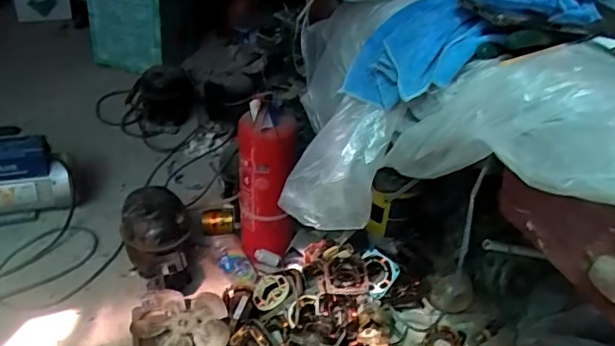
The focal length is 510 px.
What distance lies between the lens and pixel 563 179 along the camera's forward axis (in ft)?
1.35

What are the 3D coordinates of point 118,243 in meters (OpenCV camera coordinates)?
(-0.450, 0.169, 1.217)

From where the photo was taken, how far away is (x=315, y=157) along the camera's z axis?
70.8cm

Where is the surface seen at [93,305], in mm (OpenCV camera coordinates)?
(-450, 279, 1070)

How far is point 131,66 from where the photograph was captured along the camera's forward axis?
2.02 m

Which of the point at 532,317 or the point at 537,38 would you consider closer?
the point at 537,38

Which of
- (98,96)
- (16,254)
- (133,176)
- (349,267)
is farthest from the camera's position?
(98,96)

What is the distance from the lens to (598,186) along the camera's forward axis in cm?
39.2

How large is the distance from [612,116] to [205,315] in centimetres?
81.2

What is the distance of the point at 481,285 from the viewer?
1.17m

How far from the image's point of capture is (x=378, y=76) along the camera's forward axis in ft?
2.18

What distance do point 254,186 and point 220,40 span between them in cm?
135.3

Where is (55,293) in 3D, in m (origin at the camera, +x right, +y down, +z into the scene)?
(-0.546, 0.261, 1.103)

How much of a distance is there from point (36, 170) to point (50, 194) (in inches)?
2.70

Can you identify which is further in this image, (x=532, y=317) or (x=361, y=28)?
(x=532, y=317)

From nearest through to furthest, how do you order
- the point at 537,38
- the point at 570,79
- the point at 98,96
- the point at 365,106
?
the point at 570,79 → the point at 537,38 → the point at 365,106 → the point at 98,96

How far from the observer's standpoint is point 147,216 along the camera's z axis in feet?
3.55

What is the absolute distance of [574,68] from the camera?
18.41 inches

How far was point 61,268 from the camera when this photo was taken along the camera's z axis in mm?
1175

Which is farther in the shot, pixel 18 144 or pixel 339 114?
pixel 18 144

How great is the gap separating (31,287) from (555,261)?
1074mm

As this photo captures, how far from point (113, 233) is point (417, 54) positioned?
931 millimetres

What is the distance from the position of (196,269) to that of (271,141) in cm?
37.3
